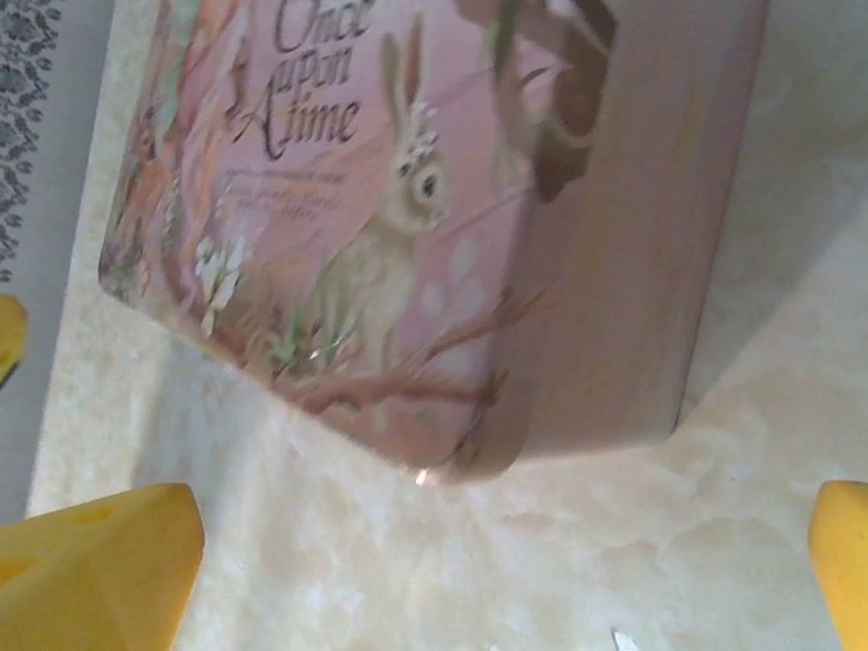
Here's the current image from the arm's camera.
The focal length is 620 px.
Question: Gripper needs to go left or right to reach the pink illustrated tin at column 434, row 137?
Answer: Left

Question: In the picture from the camera on the wrist, what's the up/down difference between the pink illustrated tin at column 434, row 137 and the gripper's direction line? Use cm. No need to be exact.
Answer: Up by 4 centimetres

Question: Is the gripper going to be short of the pink illustrated tin at column 434, row 137 even after moving 10 centimetres in the direction it points? True or false?
Answer: False

